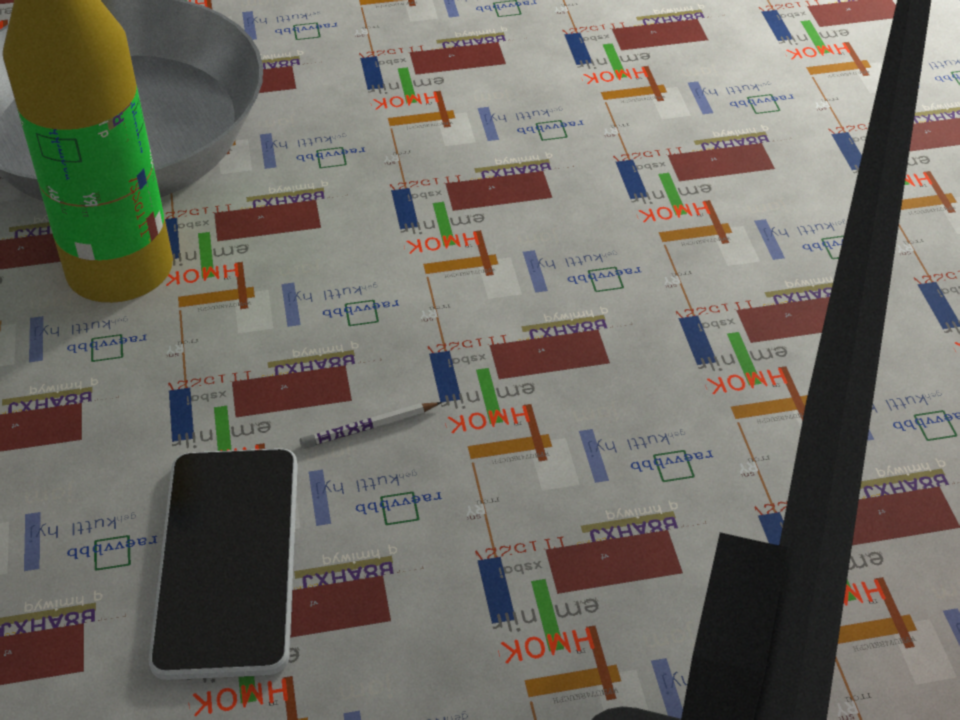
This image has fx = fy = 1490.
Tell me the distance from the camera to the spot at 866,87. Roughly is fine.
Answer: 1202 millimetres
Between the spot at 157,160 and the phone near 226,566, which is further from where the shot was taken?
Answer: The spot at 157,160
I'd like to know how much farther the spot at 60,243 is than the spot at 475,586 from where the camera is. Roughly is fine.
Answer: 141 millimetres
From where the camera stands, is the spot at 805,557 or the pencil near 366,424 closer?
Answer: The spot at 805,557
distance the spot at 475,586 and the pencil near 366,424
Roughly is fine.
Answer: 139 millimetres
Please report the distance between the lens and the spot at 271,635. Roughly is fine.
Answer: 838 millimetres
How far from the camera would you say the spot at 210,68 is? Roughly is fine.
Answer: 1211 millimetres
